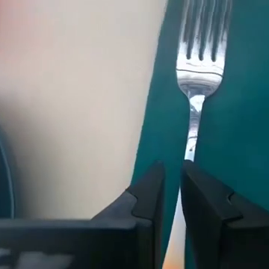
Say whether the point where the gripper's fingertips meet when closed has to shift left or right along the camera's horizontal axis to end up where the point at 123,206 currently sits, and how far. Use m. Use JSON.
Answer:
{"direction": "left", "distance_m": 0.020}

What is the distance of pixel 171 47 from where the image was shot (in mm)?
138

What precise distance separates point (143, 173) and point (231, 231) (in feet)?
0.261

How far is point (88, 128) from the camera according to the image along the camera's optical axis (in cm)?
15.1

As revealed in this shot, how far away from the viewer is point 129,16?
6.26 inches

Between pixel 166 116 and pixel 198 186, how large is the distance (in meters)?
0.062

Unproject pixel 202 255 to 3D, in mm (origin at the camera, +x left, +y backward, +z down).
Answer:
(-22, -76, 39)

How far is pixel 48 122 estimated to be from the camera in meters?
0.159

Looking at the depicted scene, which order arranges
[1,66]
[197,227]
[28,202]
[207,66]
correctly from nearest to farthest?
[197,227] → [207,66] → [28,202] → [1,66]

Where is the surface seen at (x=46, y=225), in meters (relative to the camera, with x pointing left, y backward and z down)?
(0.012, -0.035, 0.013)

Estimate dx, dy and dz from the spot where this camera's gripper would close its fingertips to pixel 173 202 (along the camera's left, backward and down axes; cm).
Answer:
(-0.3, -1.6, 1.7)

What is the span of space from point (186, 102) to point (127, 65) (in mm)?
47

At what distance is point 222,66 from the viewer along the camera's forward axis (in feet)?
0.423

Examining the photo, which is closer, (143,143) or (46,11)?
(143,143)

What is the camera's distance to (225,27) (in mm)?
132

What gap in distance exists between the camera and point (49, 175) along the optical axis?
5.99 inches

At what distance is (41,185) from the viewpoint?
0.153 m

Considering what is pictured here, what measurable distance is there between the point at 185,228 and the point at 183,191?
32 mm

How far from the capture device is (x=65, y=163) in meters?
0.151

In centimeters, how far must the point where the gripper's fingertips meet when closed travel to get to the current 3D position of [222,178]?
3.1

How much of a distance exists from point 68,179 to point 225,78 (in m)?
0.109

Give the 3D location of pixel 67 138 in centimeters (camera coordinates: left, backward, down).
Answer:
(4.2, -15.4, 0.2)

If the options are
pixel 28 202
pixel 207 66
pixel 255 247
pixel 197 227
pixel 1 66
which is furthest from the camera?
pixel 1 66

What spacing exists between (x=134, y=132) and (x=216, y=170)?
0.051 meters

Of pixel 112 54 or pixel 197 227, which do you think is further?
pixel 112 54

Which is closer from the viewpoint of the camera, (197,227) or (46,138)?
(197,227)

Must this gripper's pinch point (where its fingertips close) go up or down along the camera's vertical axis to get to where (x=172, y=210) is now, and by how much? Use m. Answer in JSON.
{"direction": "down", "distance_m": 0.022}
